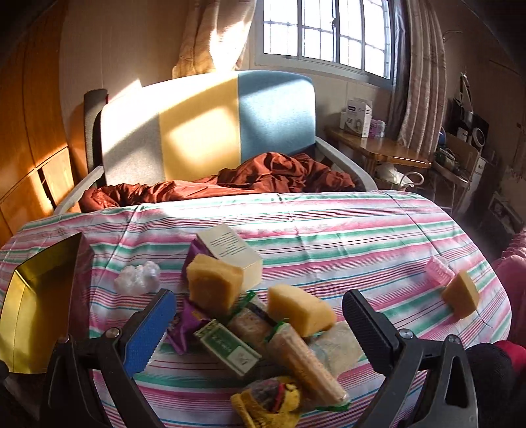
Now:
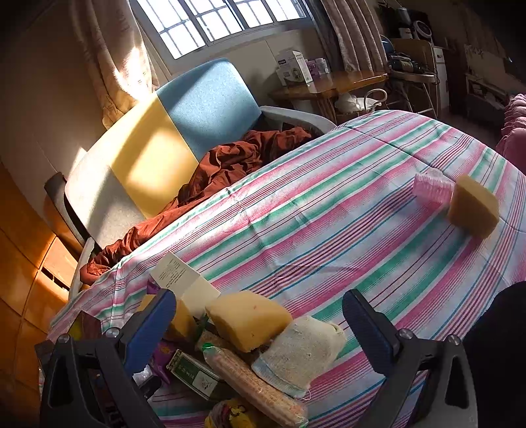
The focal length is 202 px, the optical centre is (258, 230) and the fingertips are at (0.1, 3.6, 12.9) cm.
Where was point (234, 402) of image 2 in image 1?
[286, 380]
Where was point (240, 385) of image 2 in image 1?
[305, 362]
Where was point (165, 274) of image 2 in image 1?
[219, 242]
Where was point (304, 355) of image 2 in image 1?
[351, 347]
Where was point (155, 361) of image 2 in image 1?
[181, 323]
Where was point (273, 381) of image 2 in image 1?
[324, 364]
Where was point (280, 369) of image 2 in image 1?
[332, 355]
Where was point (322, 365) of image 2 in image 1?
[354, 361]
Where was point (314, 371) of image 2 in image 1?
[349, 364]
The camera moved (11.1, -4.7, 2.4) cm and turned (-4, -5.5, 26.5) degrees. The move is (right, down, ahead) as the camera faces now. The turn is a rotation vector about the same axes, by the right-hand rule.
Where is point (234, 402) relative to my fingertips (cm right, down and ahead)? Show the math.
Match in image 1: (286, 380)
Lens distortion: too large to triangulate
Estimated depth ≈ 11.9 cm
Right of the camera ≈ -2.0 cm
Down from the camera ≈ 14.1 cm
From the fingertips = (right, down, depth) − fingertips = (-2.0, 14.1, 11.9) − (0.1, 3.6, 12.9) = (-2.1, 10.5, -1.0) cm
Would closing now pinch that exact spot? no
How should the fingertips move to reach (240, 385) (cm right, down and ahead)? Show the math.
Match in image 1: (305, 362)
Lens distortion: too large to triangulate
Estimated depth ≈ 11.9 cm
Right of the camera ≈ -1.4 cm
Down from the camera ≈ 11.7 cm
From the fingertips = (right, down, depth) − fingertips = (-1.4, 11.7, 11.9) − (0.1, 3.6, 12.9) = (-1.5, 8.1, -1.0) cm
Would closing now pinch that exact spot? no
